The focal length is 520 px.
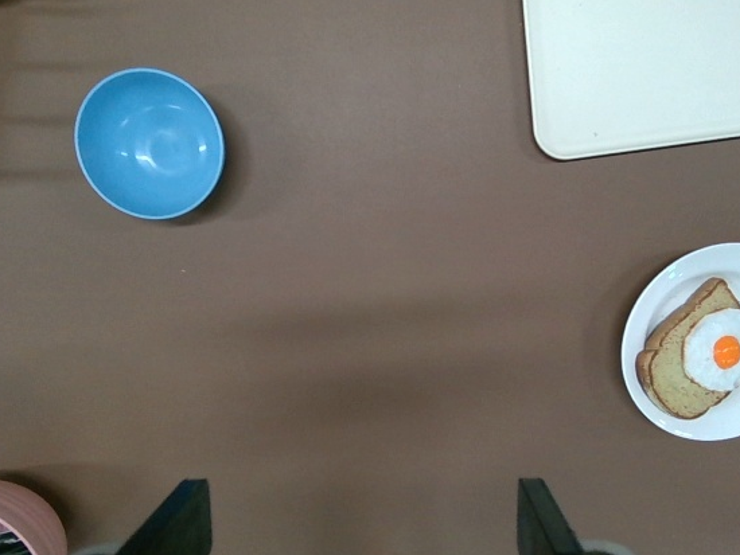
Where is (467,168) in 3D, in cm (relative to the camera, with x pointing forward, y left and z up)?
(53.9, -10.2, 11.3)

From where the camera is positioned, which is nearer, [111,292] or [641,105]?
[641,105]

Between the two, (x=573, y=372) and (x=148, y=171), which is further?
(x=573, y=372)

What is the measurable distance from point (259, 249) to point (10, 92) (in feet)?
0.94

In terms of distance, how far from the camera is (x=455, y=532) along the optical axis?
1.996 feet

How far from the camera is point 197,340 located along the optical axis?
57.6cm

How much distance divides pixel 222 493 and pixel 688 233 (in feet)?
1.97

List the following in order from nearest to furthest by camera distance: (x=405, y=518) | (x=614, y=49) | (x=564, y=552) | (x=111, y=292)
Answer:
(x=564, y=552) → (x=614, y=49) → (x=111, y=292) → (x=405, y=518)

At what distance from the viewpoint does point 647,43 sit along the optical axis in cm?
51.4

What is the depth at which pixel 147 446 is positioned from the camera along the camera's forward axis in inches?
23.54

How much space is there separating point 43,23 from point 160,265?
0.26 meters

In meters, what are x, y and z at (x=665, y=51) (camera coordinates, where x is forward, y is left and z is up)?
(0.514, -0.299, 0.229)

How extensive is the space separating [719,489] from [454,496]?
1.058 ft

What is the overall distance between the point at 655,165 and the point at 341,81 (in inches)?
13.34

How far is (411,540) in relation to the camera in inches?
24.08

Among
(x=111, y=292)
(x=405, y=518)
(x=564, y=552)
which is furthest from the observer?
(x=405, y=518)

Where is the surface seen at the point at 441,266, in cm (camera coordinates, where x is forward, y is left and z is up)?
(55.7, -7.8, 1.1)

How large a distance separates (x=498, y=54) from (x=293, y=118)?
21.5cm

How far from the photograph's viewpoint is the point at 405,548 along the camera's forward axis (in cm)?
61.3

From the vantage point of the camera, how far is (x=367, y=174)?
1.780 ft

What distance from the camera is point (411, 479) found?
59.8cm

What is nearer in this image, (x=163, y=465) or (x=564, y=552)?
(x=564, y=552)

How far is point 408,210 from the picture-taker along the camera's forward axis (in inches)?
21.56
